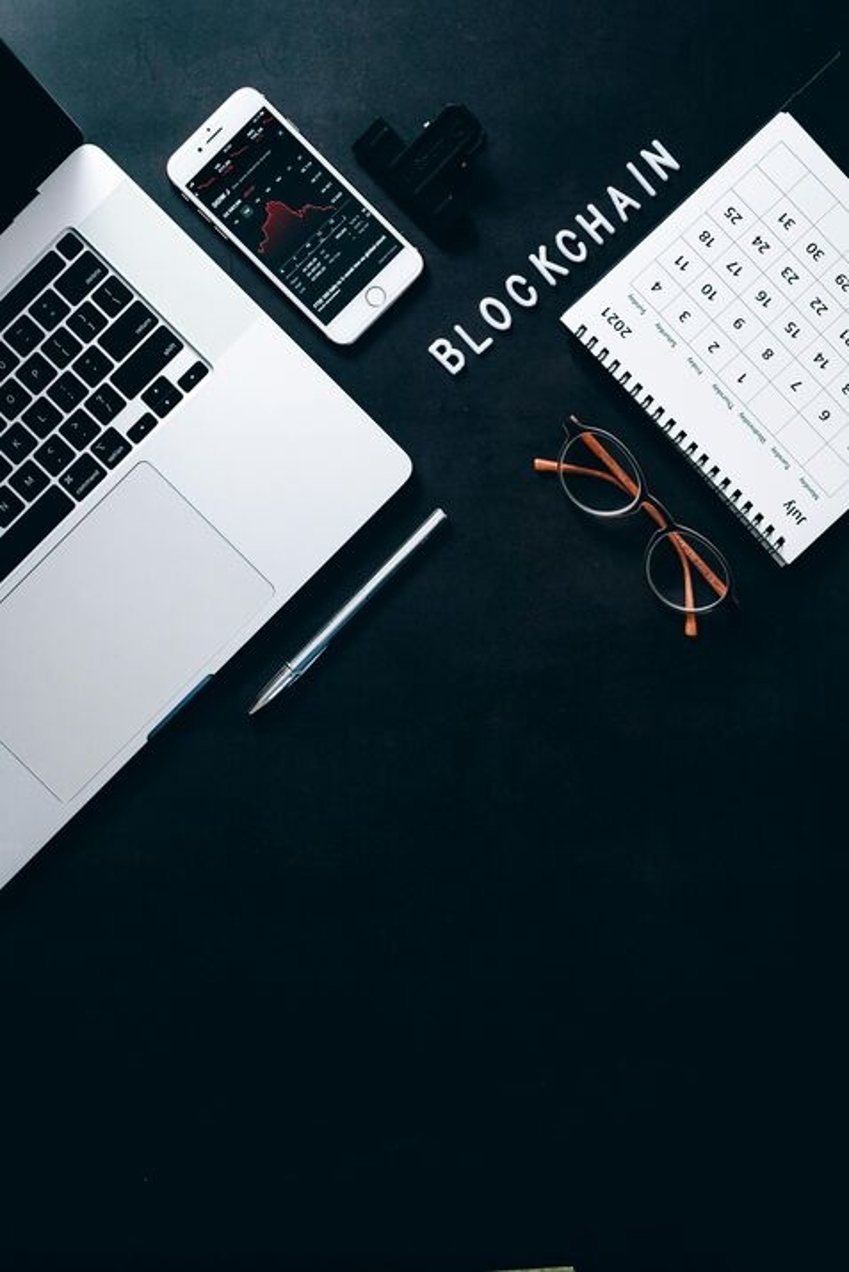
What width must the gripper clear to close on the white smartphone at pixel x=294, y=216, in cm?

6.5

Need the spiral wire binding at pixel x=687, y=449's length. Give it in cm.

16.9

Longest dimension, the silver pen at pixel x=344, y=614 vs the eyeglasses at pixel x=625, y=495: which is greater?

silver pen

